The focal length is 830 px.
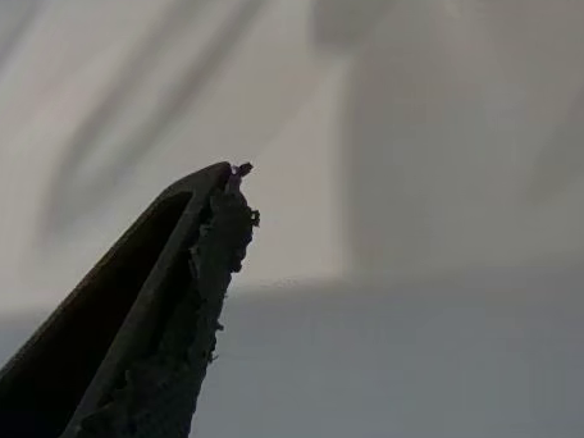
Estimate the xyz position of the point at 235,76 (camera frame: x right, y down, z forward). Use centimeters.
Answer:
(-1.9, -5.2, 31.8)

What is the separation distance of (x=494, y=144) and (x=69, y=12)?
21.2cm

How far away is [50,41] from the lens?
0.368 metres

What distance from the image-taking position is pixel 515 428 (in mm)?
179

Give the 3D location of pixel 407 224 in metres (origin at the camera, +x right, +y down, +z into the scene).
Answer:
(0.033, 0.002, 0.237)

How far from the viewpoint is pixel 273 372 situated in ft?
0.685

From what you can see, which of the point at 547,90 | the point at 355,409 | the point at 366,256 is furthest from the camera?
the point at 547,90

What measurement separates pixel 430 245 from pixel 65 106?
6.27 inches

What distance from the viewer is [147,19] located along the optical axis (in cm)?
36.6

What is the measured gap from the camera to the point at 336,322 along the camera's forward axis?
21.6 centimetres

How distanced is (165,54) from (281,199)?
10.9 centimetres

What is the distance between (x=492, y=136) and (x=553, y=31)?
6.7 centimetres

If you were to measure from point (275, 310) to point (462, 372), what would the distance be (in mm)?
54

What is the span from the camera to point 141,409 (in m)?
0.092

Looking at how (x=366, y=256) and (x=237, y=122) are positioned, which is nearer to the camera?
(x=366, y=256)

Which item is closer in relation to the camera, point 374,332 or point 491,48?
point 374,332

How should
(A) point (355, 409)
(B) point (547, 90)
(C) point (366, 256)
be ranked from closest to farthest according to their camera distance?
(A) point (355, 409), (C) point (366, 256), (B) point (547, 90)

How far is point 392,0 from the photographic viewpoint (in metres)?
0.338

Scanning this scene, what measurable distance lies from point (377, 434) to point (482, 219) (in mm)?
74

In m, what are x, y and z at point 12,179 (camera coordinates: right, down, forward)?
(-0.087, -0.013, 0.295)

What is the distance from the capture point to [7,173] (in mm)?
299

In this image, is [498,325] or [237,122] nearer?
[498,325]

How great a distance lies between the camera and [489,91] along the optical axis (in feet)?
0.905
